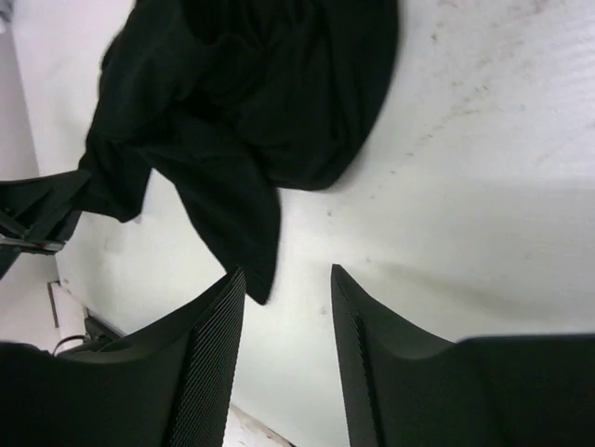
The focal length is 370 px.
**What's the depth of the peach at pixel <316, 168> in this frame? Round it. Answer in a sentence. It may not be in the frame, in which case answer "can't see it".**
can't see it

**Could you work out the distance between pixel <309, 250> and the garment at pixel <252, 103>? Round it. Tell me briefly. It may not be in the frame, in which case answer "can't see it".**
About 4 inches, straight-line.

